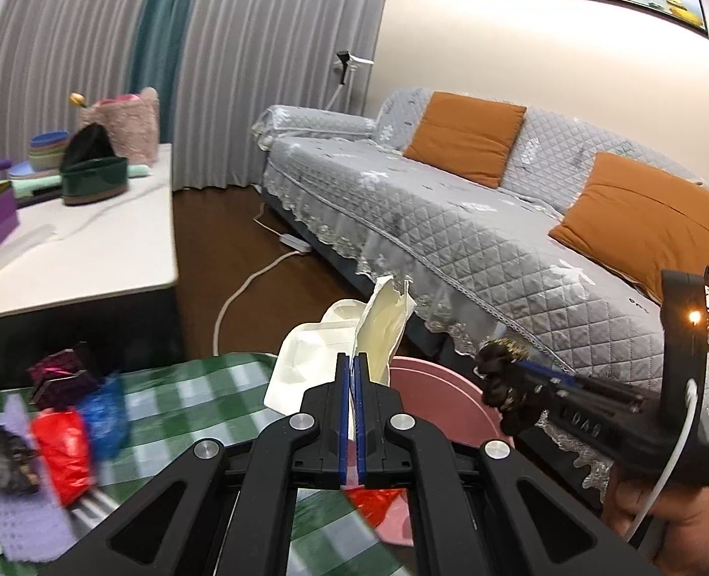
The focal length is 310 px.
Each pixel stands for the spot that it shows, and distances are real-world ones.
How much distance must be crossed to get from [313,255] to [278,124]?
0.767 meters

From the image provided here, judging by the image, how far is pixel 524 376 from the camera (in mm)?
188

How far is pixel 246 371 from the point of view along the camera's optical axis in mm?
290

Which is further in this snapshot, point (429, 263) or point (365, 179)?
point (365, 179)

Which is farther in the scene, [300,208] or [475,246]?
[300,208]

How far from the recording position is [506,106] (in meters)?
1.007

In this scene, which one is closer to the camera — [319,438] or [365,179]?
[319,438]

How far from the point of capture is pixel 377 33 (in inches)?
69.22

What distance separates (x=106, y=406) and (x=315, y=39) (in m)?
2.365

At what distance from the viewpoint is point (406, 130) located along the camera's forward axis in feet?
4.982

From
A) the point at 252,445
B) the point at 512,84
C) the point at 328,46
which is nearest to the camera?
the point at 252,445

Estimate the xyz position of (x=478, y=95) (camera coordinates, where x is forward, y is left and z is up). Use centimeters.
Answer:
(123.4, -63.1, 97.8)

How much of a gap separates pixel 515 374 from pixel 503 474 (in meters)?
0.167

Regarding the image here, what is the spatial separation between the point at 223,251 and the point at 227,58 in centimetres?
138.1

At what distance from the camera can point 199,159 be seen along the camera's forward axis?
172.7 centimetres

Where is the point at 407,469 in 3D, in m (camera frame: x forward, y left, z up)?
(0.066, -0.013, -0.045)

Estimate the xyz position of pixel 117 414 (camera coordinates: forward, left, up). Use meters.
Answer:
(0.183, 0.200, -0.107)

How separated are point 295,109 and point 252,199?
24.93 inches

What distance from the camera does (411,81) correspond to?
5.294 feet

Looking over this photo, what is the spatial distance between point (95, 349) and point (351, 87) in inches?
91.01

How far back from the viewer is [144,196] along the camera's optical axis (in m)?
0.403

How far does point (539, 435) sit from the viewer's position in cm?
47.4

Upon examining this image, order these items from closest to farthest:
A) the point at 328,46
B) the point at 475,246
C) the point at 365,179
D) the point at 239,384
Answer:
the point at 239,384
the point at 475,246
the point at 365,179
the point at 328,46
